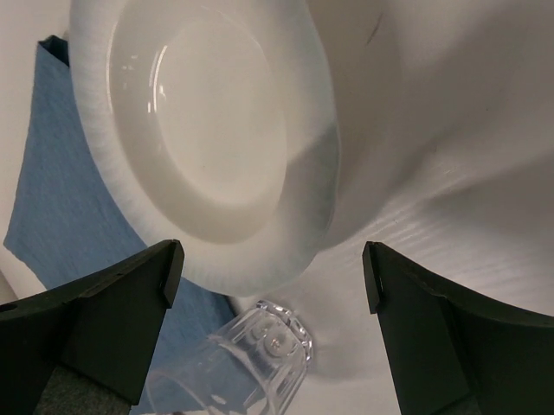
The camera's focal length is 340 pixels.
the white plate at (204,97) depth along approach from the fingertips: 11.4 centimetres
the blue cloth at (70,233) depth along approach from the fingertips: 17.0 centimetres
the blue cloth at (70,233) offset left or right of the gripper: Left: 27.3 centimetres
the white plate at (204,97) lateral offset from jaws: Left: 4.7 centimetres
